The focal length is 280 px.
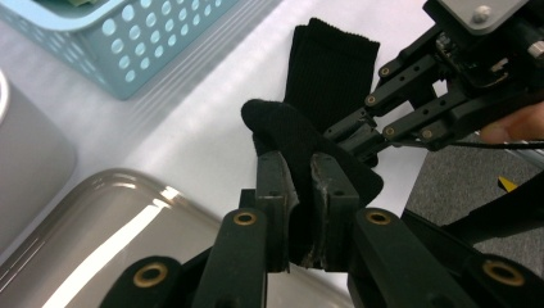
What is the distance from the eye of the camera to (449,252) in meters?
0.38

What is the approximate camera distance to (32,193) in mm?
156

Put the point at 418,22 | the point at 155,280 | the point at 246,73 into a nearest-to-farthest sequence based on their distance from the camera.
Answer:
the point at 155,280 → the point at 246,73 → the point at 418,22

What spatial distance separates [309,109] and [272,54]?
0.221 feet

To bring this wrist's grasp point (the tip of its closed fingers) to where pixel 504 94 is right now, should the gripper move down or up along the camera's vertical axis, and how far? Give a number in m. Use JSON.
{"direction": "up", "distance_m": 0.037}

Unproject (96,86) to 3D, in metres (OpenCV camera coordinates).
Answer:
(-0.138, -0.053, 0.219)

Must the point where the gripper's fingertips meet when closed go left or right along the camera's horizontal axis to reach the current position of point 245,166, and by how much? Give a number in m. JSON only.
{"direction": "left", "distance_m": 0.030}

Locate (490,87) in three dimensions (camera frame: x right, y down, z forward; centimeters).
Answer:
(11.4, -3.4, 14.2)

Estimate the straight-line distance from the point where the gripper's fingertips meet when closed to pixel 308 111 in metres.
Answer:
0.13

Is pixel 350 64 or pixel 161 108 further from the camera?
pixel 350 64

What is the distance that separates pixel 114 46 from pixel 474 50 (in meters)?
0.20

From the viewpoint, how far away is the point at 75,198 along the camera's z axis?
0.18 m

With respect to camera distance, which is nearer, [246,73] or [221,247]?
[221,247]

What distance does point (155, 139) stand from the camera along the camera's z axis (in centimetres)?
21.0

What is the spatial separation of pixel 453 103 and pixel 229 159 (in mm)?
150

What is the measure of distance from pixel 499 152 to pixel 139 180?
1.28 meters

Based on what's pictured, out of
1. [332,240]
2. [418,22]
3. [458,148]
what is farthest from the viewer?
[458,148]

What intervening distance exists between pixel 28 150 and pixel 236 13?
20.6cm

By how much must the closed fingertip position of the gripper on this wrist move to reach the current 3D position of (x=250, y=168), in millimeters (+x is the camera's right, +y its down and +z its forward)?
(-26, 5, 99)

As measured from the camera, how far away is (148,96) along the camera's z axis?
0.727ft

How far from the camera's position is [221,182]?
0.20m

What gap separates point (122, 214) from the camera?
0.18 m

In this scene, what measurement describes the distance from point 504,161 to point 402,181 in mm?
1110

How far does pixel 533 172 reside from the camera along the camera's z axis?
1024 millimetres

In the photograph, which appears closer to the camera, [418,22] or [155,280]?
[155,280]

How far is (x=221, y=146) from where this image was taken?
0.706 ft

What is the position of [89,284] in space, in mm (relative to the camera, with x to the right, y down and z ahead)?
(-111, 80, 168)
